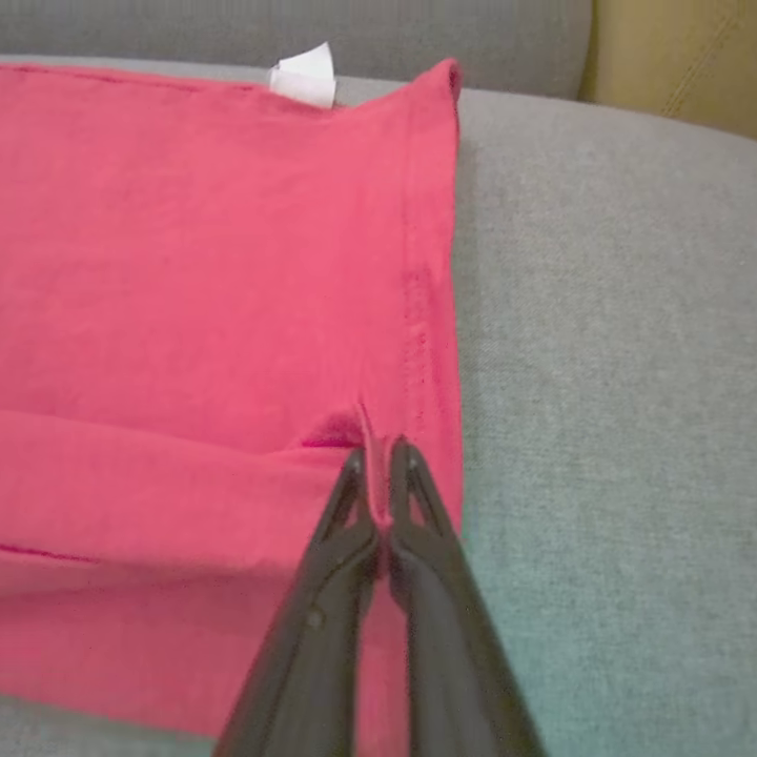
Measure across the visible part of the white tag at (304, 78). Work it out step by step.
Real size: about 2.7 cm
Opposite edges: (269, 84), (333, 74)
Size in the image = sqrt((333 - 269)^2 + (84 - 74)^2) = 65 px
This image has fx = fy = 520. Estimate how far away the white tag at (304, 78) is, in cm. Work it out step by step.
Depth = focal length * real size / size in the image = 520 * 2.7 / 65 = 21.6 cm
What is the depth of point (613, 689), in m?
0.14
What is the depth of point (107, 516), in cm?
11.7
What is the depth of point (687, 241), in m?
0.20
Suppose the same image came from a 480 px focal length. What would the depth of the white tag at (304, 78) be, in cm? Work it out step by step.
Depth = focal length * real size / size in the image = 480 * 2.7 / 65 = 19.9 cm
